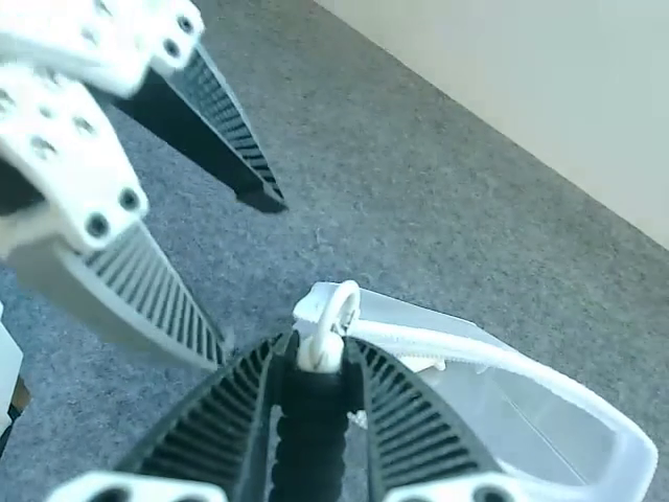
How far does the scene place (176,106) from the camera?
0.503 ft

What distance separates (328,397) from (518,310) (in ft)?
1.026

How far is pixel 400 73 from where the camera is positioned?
0.566 meters

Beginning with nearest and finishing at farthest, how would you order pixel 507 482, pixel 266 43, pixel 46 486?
pixel 507 482, pixel 46 486, pixel 266 43

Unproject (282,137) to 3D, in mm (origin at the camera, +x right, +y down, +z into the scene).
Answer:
(-61, -108, 448)

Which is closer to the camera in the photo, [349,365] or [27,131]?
[27,131]

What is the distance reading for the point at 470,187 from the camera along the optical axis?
1.550 feet

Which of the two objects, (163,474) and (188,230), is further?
(188,230)

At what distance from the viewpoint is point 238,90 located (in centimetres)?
47.4

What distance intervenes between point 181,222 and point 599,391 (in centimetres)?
34.5

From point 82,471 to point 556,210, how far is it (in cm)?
45.1

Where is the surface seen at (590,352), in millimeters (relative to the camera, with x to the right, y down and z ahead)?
(196, 82, 382)

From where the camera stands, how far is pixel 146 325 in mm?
128

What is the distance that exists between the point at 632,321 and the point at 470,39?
33.6 cm

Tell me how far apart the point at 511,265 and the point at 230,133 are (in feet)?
1.045

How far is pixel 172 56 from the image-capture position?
15.2 centimetres

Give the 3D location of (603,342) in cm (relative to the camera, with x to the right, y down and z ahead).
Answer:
(21.3, 7.6, 39.3)

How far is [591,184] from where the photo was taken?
1.679 feet

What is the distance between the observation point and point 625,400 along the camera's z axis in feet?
1.192

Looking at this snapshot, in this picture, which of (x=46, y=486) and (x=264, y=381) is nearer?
(x=264, y=381)

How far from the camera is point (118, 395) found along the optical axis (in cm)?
27.5

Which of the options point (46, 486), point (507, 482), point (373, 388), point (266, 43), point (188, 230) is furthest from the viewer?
point (266, 43)

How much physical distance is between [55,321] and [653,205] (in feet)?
1.757
